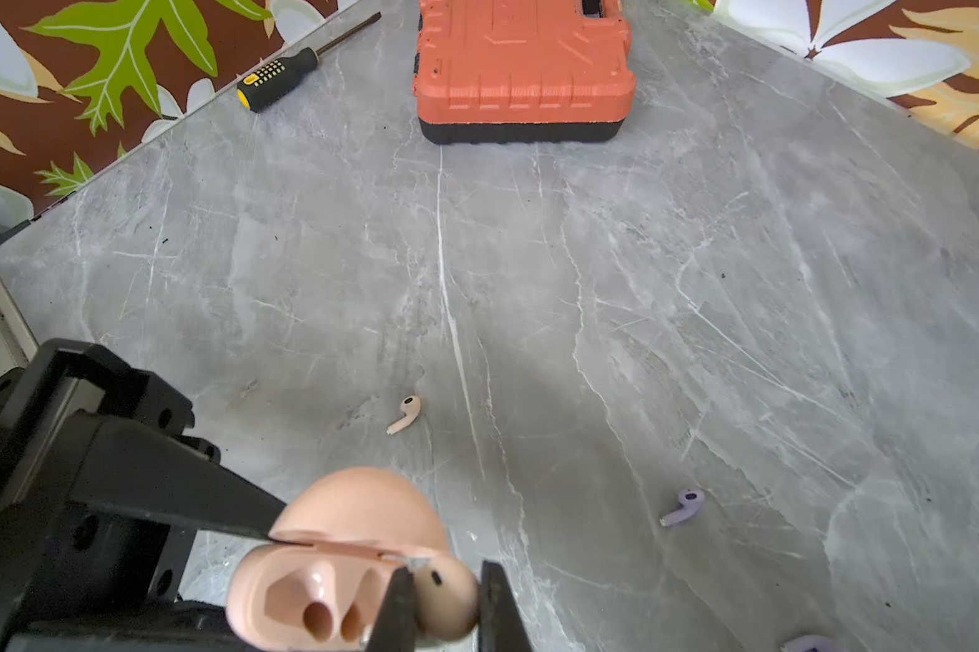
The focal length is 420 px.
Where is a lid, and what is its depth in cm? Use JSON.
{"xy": [365, 508], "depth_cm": 10.2}
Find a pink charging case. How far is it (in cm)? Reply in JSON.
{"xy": [307, 586], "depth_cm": 10.2}
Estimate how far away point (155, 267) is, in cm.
38.2
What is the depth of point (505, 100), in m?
0.363
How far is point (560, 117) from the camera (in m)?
0.372
